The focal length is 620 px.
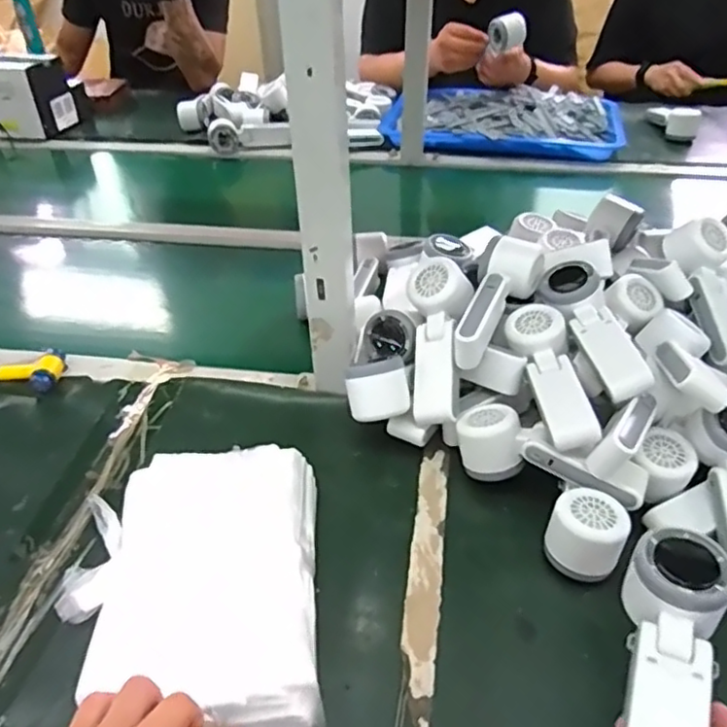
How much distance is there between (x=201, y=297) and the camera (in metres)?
2.495

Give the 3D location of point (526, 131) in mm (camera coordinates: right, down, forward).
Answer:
(314, -447, 1203)

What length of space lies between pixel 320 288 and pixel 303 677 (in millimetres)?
333

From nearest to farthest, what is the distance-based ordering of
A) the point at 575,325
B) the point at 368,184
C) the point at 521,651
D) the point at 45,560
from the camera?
the point at 521,651 → the point at 45,560 → the point at 575,325 → the point at 368,184

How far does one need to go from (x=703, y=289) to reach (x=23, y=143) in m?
1.336

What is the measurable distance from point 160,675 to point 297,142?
1.339 feet

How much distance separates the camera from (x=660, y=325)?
62.4cm

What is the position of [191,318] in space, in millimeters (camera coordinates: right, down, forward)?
(-698, -184, 2540)

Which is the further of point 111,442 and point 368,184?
point 368,184

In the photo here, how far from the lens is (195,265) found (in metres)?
2.367

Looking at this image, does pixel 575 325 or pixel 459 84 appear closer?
pixel 575 325

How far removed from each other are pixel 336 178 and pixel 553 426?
0.281 m

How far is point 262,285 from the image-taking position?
2.438 metres

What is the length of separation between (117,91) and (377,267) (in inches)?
42.68

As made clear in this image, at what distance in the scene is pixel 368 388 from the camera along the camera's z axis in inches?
23.02

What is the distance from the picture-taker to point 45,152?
52.99 inches

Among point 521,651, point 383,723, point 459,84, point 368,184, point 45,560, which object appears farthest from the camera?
point 459,84

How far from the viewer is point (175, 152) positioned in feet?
4.174

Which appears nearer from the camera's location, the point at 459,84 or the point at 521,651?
the point at 521,651

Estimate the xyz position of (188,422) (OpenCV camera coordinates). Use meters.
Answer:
(-0.181, 0.061, 0.643)

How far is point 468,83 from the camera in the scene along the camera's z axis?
4.753 ft

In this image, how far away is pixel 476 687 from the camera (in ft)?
1.525

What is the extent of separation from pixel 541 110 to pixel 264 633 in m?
1.130
